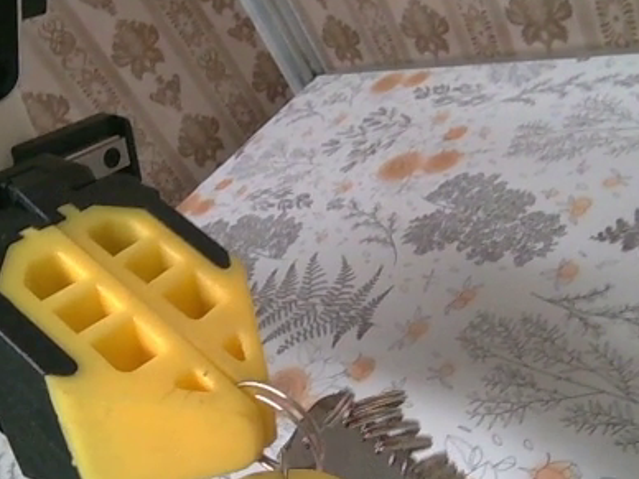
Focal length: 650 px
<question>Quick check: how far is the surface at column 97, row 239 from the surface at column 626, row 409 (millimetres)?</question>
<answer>268 millimetres.</answer>
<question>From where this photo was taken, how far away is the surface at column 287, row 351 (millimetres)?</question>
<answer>456 millimetres.</answer>
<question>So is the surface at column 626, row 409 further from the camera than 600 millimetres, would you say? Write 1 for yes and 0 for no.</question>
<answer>0</answer>
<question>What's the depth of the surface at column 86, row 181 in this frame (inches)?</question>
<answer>5.9 inches.</answer>
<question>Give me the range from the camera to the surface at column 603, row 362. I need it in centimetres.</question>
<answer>33.1 centimetres.</answer>
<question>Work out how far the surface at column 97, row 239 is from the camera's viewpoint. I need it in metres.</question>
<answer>0.140 metres.</answer>
